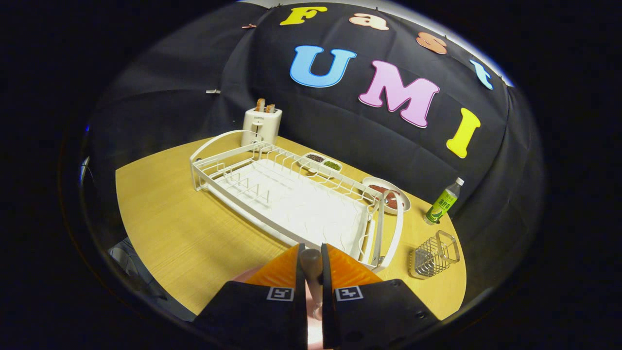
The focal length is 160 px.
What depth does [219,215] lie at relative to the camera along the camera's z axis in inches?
10.34

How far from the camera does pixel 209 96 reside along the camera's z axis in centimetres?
63.9

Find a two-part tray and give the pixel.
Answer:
(322,162)

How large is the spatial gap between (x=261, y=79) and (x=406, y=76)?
2.471 ft

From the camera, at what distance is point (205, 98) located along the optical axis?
2.051 feet

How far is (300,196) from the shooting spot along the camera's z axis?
0.383m

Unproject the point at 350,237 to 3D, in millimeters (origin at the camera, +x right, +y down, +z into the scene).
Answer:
(75, 134, 308)

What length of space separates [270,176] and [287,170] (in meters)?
0.062

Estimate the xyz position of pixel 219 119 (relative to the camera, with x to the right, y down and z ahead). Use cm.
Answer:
(-57.9, -43.3, 77.9)

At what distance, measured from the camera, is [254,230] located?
260 millimetres

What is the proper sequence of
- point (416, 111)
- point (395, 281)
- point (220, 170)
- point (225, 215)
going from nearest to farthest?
1. point (395, 281)
2. point (225, 215)
3. point (220, 170)
4. point (416, 111)

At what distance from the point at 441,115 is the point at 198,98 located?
1.283 metres

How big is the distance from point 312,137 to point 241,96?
0.537m

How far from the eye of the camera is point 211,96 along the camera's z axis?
0.651 metres

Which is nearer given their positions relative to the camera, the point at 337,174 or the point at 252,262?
the point at 252,262

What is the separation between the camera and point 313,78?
2.018 ft

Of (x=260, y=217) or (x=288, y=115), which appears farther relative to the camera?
(x=288, y=115)

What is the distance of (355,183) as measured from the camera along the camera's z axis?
1.320ft

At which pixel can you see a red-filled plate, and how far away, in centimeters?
(392, 203), 48.0 centimeters
